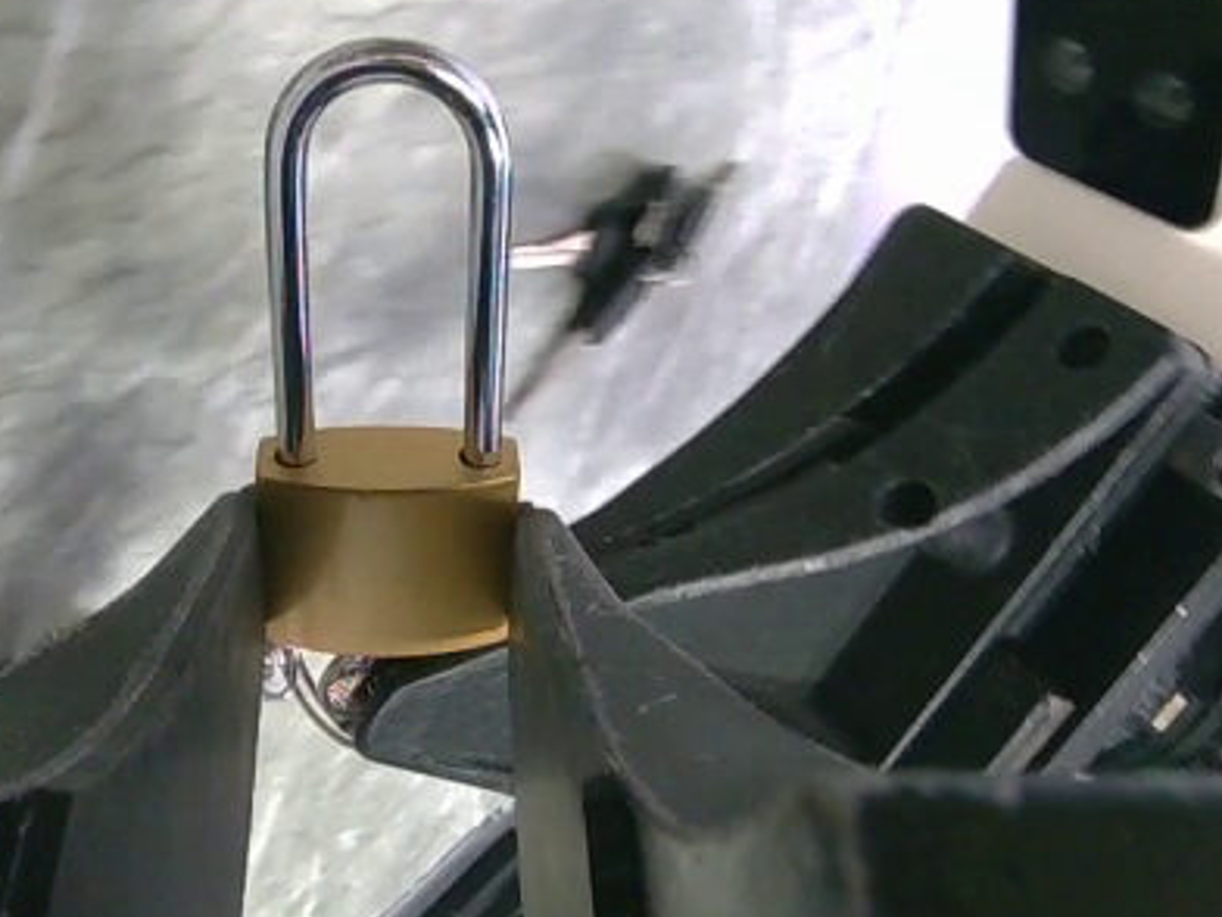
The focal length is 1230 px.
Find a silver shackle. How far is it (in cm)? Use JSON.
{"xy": [372, 63], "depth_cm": 11.1}
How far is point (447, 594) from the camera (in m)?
0.139
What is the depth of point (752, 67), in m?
0.393
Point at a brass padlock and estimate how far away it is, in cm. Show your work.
Location: (384, 525)
Endpoints: (275, 349), (503, 349)
Size in the image = 503 - 275 = 228 px
Actual size ~ 2.4 cm
Distance from the camera = focal length * actual size / size in the image = 1230 * 2.4 / 228 = 12.9 cm
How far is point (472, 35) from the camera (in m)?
0.263
